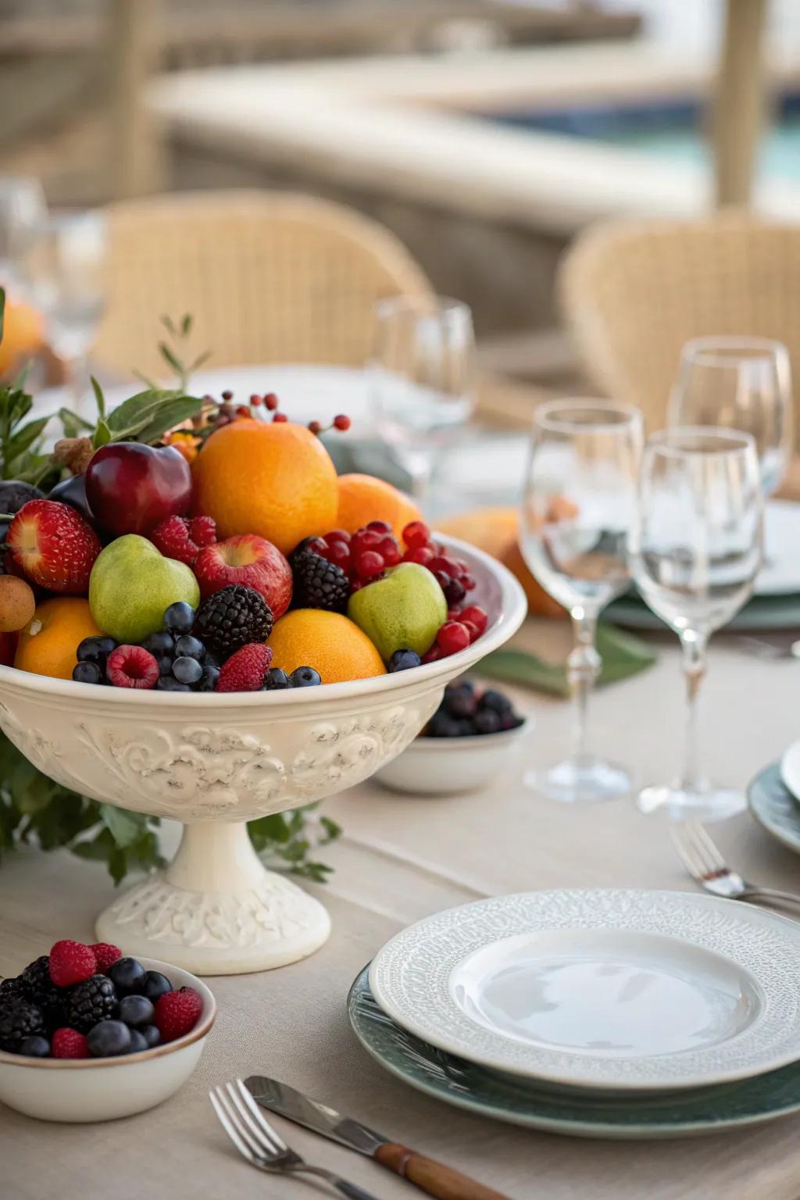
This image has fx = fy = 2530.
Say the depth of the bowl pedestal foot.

4.2 feet

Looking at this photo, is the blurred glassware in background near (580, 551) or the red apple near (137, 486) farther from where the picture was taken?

the blurred glassware in background

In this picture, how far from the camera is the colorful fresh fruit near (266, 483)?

4.1 feet

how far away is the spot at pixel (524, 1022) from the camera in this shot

3.9 feet

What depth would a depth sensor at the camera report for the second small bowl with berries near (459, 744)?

4.7 feet

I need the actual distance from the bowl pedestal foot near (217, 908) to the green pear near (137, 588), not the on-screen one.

0.6 feet

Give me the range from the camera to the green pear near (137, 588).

3.9 feet

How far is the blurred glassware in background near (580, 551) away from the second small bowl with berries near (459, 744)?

0.4 feet

